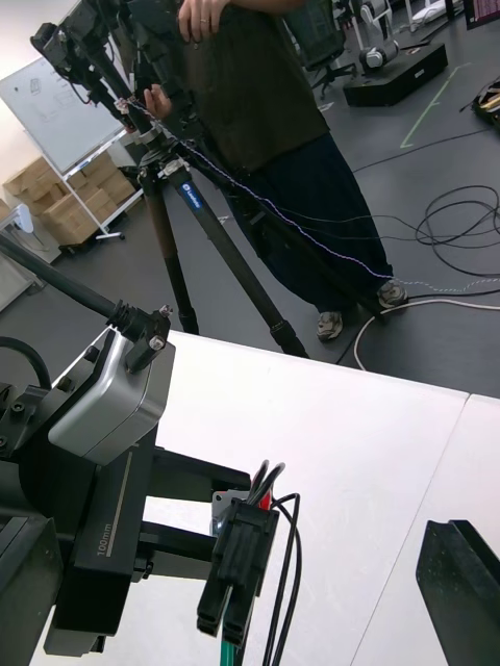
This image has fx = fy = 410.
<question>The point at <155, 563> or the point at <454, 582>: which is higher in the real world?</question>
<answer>the point at <454, 582></answer>
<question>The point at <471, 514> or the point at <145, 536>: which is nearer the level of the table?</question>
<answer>the point at <471, 514></answer>
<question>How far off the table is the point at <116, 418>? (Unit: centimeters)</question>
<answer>roughly 34.8 centimeters</answer>
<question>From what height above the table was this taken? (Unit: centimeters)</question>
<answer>roughly 42.3 centimeters</answer>
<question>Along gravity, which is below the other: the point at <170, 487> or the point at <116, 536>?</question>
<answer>the point at <170, 487></answer>
